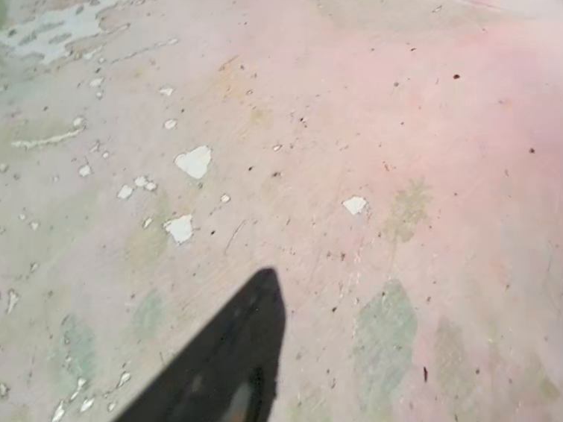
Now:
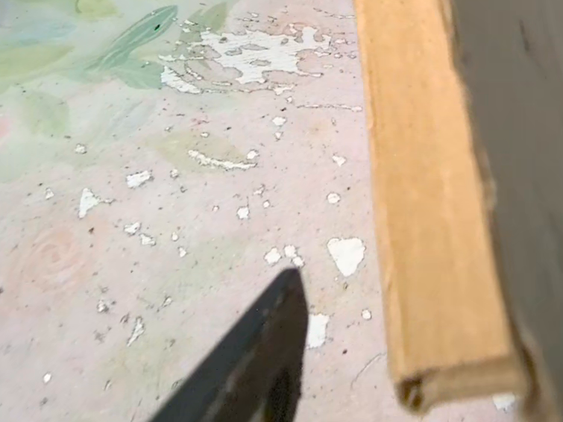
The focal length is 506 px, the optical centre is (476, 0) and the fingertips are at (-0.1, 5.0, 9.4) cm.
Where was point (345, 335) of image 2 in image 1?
[210, 220]
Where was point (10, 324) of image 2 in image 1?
out of view
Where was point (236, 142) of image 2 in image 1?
[58, 117]
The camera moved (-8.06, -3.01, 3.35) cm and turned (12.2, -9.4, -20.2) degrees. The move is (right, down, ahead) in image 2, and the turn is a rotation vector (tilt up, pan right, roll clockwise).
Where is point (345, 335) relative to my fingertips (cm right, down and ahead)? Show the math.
In image 1: (210, 220)
Lens distortion: small
Without the rotation = (210, 220) rotated by (-12.2, 9.4, 20.2) degrees = (210, 236)
Parallax in x = 210 − 345 = -135 px
Pixels from centre = 210 − 476 = -266 px
Depth = (focal length × move right − pixels from centre × move ahead) / parallax = (506 × (-8.06) − (-266) × 3.35) / (-135) = (-4078.36 − (-891.1)) / (-135) = -3187.26 / (-135) = 23.6 cm
Right of the camera ≈ -6.2 cm
Down from the camera ≈ 14.6 cm
From the fingertips = (right, down, depth) − fingertips = (-6.2, 14.6, 23.6) − (-0.1, 5.0, 9.4) = (-6.1, 9.6, 14.2) cm
Would closing now pinch that exact spot? no
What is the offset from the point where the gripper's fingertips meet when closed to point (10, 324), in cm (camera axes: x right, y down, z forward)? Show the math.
In image 1: out of view, so can't triangulate
Depth ≈ 23.1 cm
Right of the camera ≈ -21.5 cm
Down from the camera ≈ 13.8 cm
From the fingertips = (right, down, depth) − fingertips = (-21.5, 13.8, 23.1) − (-0.1, 5.0, 9.4) = (-21.4, 8.8, 13.7) cm
Would closing now pinch that exact spot? no
